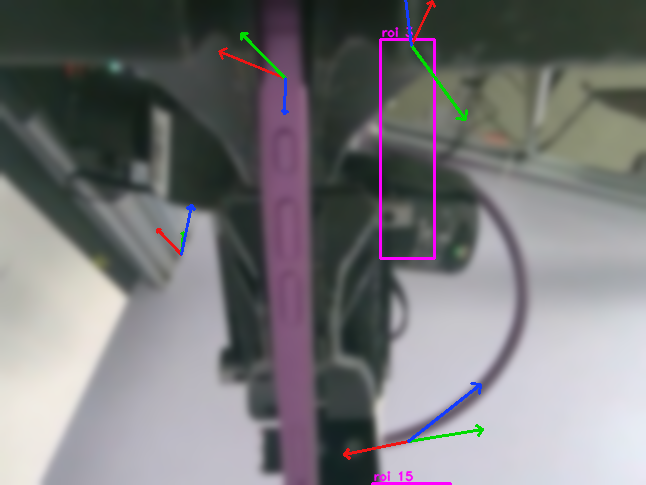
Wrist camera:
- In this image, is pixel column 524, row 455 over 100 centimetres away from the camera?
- No.
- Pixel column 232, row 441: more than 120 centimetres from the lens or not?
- No.
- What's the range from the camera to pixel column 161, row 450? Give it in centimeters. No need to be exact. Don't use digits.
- Fifty-nine centimetres.
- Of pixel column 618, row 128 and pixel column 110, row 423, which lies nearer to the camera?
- Pixel column 110, row 423.
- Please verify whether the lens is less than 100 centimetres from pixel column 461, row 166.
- Yes.
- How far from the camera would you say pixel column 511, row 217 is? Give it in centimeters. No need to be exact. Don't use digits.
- Seventy-two centimetres.
